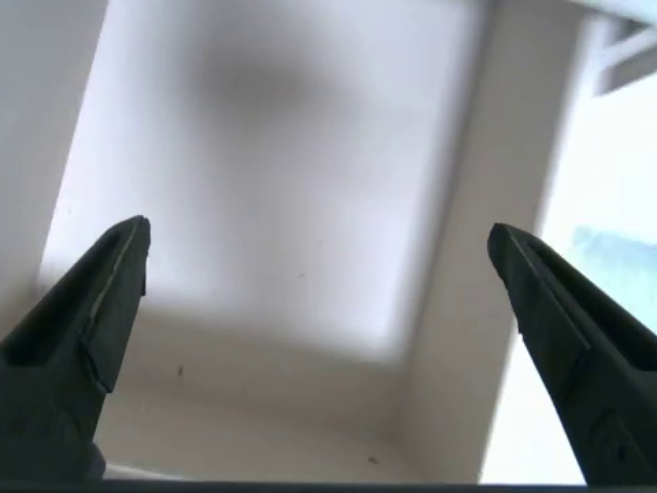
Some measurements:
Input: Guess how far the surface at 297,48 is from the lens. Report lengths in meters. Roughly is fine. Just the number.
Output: 0.39
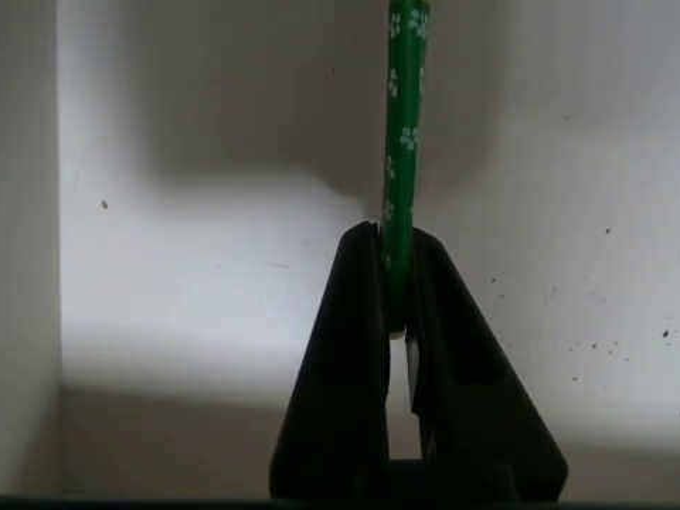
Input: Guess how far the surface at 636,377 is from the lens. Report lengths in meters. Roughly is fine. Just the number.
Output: 0.19
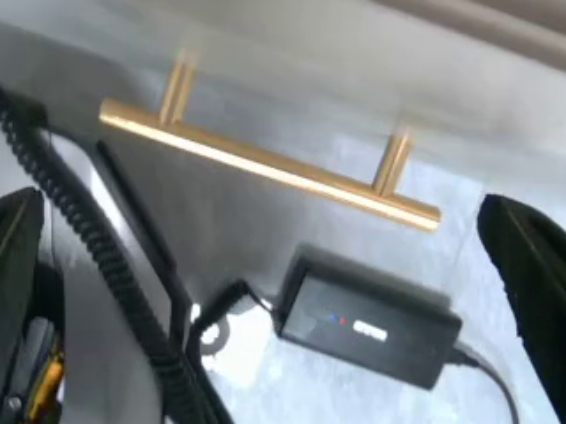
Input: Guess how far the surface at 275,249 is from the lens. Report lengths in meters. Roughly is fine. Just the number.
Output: 0.70
